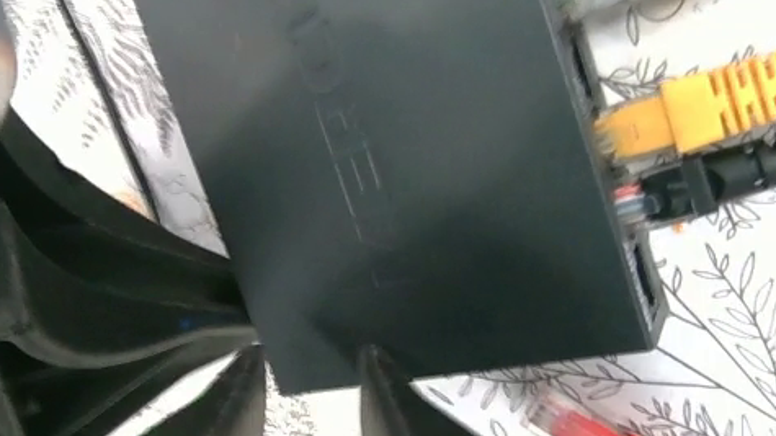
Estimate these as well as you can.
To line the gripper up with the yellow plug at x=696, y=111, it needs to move 7.0 cm to the right.
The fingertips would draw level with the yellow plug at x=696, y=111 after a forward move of 1.5 cm.
